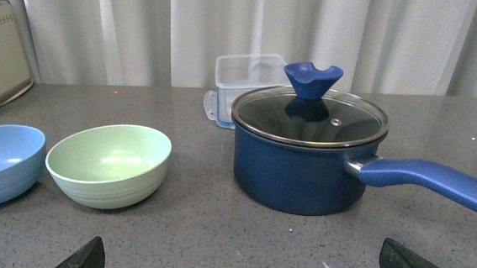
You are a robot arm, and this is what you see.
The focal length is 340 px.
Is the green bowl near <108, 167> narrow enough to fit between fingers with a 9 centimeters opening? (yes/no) no
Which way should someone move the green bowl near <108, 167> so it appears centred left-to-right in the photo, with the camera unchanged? right
